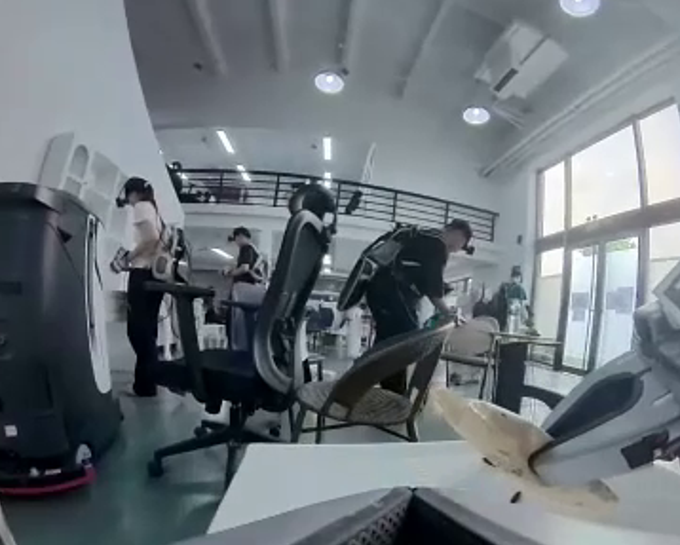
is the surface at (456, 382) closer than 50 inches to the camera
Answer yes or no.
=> no
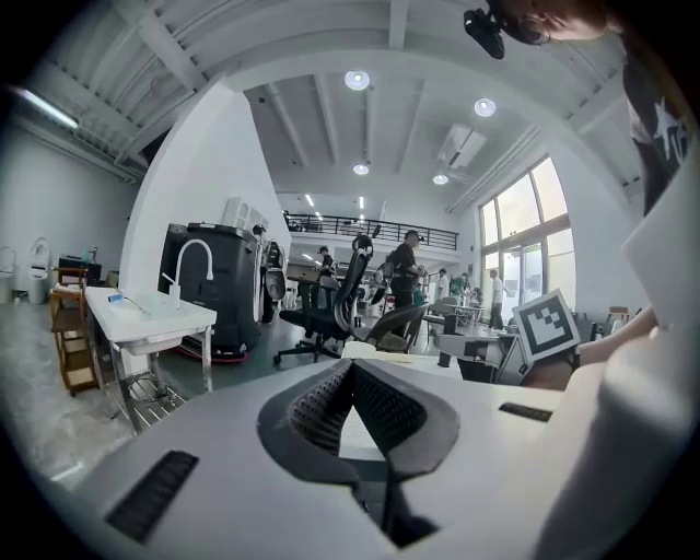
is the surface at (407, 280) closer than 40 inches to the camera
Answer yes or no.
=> no
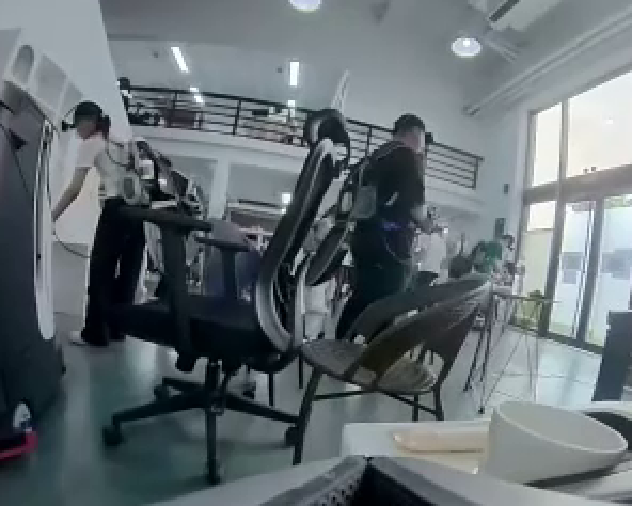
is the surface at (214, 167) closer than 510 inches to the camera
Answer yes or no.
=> yes
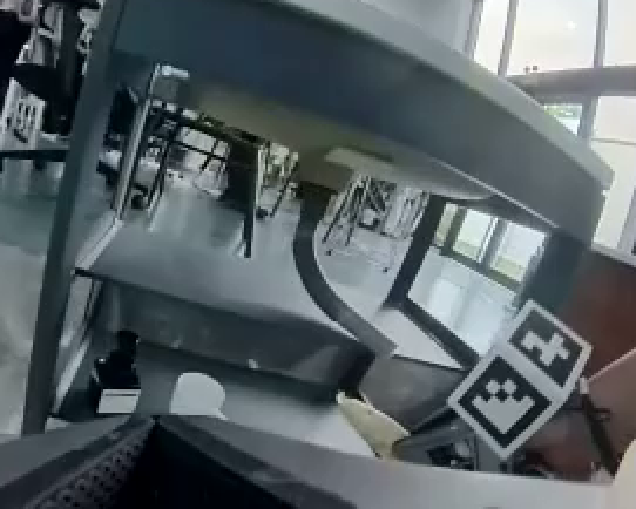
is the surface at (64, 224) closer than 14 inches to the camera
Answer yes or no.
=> yes
